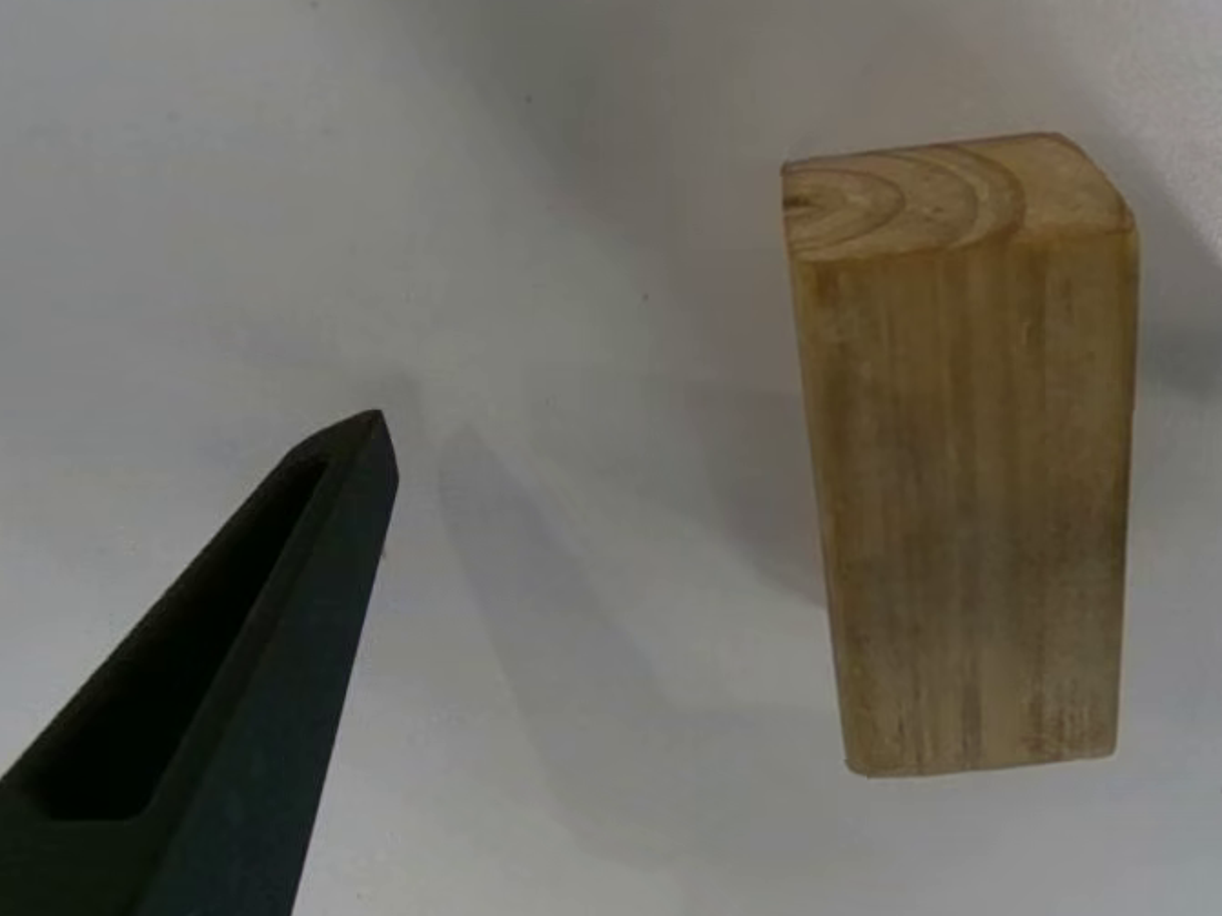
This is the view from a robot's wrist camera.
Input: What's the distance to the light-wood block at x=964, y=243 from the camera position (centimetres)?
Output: Approx. 9.8 centimetres
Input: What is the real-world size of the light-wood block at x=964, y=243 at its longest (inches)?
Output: Approx. 2.6 inches
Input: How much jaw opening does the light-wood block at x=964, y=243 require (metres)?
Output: Approx. 0.029 metres
